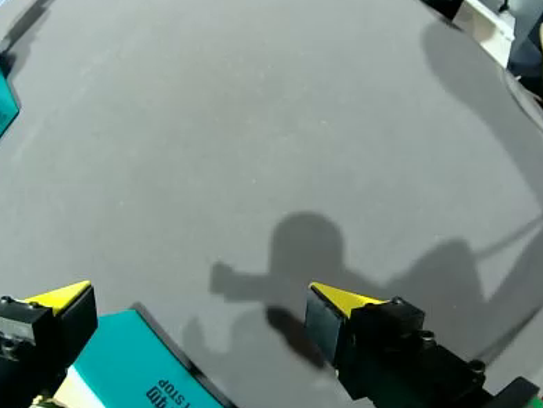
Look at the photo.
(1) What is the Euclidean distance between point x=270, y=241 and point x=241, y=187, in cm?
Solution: ~6.4 cm.
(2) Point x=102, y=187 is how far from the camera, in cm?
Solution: ~31.2 cm.
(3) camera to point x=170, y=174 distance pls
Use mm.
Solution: ~312 mm.
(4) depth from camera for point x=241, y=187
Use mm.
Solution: ~307 mm.
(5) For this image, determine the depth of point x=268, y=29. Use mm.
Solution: ~350 mm.
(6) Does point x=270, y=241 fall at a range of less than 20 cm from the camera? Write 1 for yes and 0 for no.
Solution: 0
